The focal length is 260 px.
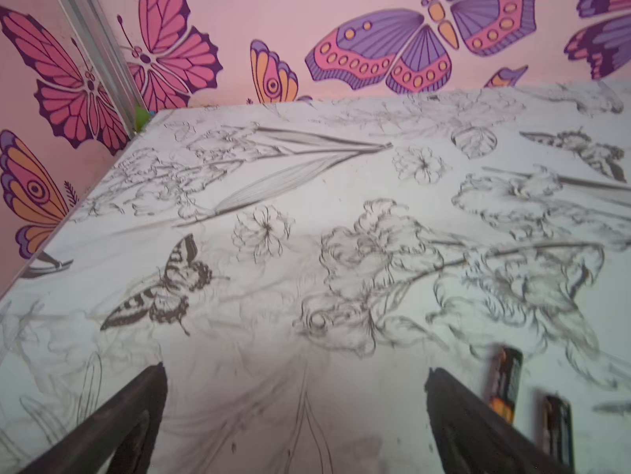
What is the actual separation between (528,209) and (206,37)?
0.440 m

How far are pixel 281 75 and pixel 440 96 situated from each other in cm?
23.5

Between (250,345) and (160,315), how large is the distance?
7.1 cm

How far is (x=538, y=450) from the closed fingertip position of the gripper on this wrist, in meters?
0.066

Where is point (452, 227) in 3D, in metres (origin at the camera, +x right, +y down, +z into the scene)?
(0.111, -0.007, 0.229)

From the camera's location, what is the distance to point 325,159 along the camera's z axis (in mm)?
298

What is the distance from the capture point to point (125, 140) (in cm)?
42.8

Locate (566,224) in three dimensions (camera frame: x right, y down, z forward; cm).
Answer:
(19.7, -1.0, 22.8)

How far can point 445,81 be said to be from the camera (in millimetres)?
422

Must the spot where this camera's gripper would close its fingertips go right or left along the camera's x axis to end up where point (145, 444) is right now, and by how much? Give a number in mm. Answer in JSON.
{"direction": "left", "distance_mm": 44}

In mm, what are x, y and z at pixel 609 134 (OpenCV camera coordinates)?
(307, -101, 306)

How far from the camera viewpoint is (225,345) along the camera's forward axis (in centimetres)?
16.9

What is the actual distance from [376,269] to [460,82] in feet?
1.221

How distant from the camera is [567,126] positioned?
0.320 metres

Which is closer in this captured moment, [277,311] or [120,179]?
[277,311]

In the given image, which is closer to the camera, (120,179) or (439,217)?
(439,217)

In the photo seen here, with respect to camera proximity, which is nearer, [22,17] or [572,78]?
[22,17]

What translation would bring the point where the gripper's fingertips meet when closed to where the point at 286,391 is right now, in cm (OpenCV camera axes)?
(-0.9, 3.3, 5.8)

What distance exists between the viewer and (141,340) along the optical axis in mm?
171

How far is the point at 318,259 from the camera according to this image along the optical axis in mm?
210

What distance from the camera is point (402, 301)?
0.186 metres

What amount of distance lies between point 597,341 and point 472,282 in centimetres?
6.5

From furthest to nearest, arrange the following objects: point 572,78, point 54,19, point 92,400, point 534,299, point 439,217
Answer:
point 572,78 > point 54,19 > point 439,217 > point 534,299 > point 92,400

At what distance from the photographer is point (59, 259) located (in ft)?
0.707

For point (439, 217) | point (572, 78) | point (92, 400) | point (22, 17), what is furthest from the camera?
point (572, 78)

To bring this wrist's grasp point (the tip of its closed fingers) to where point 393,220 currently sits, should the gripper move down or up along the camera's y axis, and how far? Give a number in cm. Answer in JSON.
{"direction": "up", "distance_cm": 6.3}

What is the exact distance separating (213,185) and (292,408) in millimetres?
212
